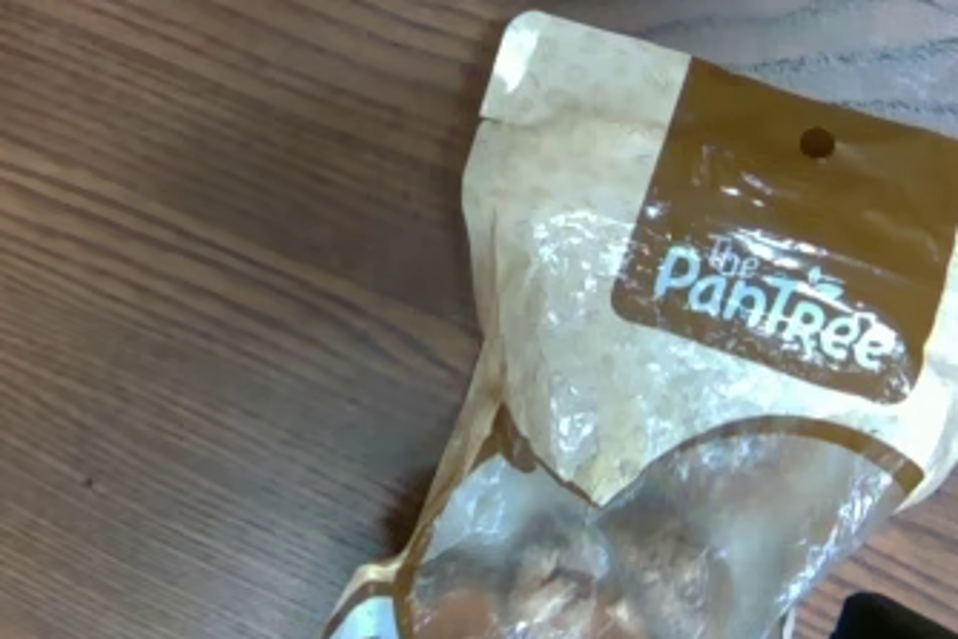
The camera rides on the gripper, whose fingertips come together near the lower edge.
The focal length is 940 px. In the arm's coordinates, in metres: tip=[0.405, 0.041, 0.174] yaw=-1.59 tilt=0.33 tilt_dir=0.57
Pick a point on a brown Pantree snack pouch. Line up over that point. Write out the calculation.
Brown Pantree snack pouch: pixel (790, 287)
Spot straight below the gripper: (479, 331)
Error right in the picture ≈ 0.072 m
Error up in the picture ≈ 0.018 m
Picture right, in the arm's axes = (cos(yaw), sin(yaw)) = (cos(-1.59), sin(-1.59)) = (-0.019, -1.000)
Picture up, in the arm's axes = (-sin(yaw), cos(yaw)) = (1.000, -0.019)
Move = error right × picture right + error up × picture up = 0.072 × (-0.019, -1.000) + 0.018 × (1.000, -0.019) = (0.017, -0.072) m
Goal = tip + move = (0.405, 0.041) + (0.017, -0.072) = (0.422, -0.031) m
Distance to move = √(0.017² + (-0.072)²) = 0.074 m
Lined up to begin with (within 0.02 m)? 0.074 ≥ 0.02, so no
